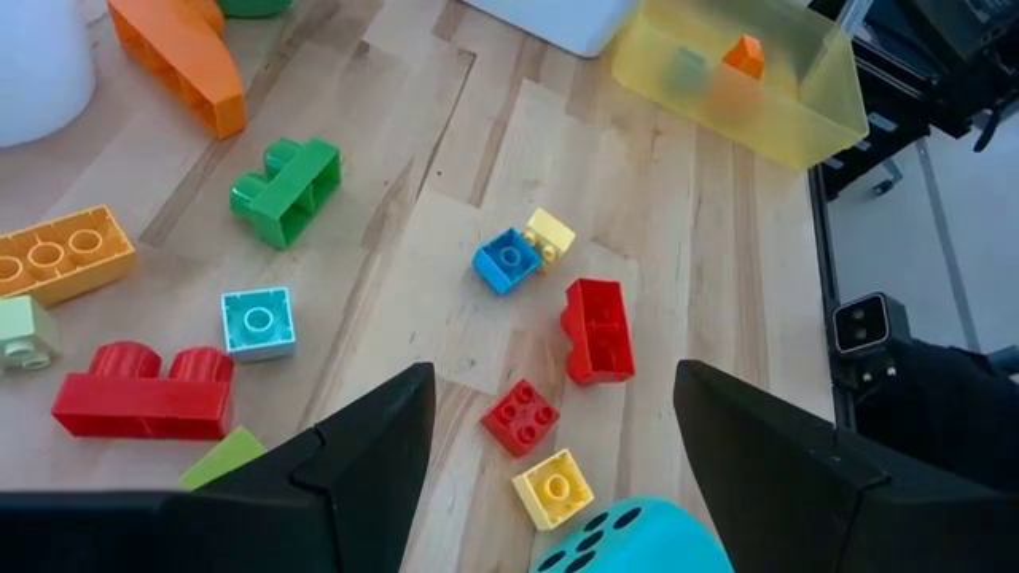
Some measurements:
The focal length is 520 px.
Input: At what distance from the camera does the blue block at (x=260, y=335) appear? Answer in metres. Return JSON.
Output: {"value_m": 0.26}
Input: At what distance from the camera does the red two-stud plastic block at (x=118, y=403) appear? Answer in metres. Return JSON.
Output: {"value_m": 0.22}
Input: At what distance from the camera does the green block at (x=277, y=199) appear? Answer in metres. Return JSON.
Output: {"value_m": 0.29}
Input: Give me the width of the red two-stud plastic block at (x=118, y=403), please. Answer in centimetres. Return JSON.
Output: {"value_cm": 4}
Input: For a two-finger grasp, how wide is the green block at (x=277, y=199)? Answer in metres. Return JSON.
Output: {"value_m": 0.04}
